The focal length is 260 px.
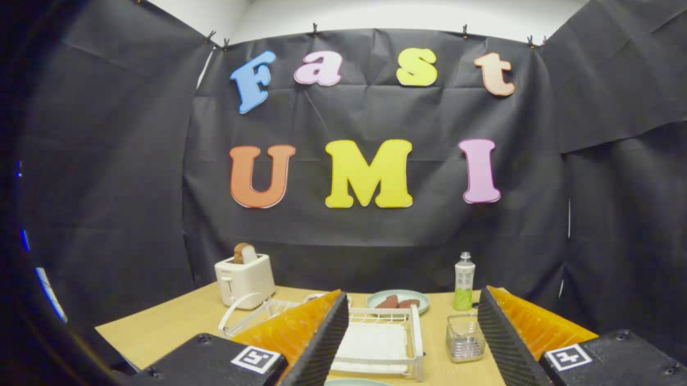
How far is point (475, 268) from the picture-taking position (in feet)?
3.03

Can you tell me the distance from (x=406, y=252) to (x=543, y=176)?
2.291 feet

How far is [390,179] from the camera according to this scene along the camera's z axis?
1.03 metres

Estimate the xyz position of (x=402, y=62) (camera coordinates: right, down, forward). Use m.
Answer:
(0.239, -0.700, 1.073)

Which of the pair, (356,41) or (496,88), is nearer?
(496,88)

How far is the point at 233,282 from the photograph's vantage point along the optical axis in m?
0.69

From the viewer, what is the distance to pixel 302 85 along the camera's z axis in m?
1.12

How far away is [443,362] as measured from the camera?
15.85 inches

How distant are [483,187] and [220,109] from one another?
1287mm

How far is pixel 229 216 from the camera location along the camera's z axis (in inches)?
43.14

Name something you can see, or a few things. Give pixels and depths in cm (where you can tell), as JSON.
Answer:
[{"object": "wire basket", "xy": [464, 338]}, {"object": "toaster", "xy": [243, 277], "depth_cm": 69.4}, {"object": "white dish rack", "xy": [383, 340], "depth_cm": 52.5}, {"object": "green bottle", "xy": [462, 282], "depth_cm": 66.6}]

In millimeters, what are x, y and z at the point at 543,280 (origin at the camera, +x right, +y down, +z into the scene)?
(813, 447, 818)

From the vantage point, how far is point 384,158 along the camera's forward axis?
1046 mm

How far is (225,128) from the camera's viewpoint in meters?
1.14

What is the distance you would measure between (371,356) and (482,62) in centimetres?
139.6

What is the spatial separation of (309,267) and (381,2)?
1650 mm

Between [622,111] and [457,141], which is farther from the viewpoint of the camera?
[457,141]

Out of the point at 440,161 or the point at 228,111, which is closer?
the point at 440,161
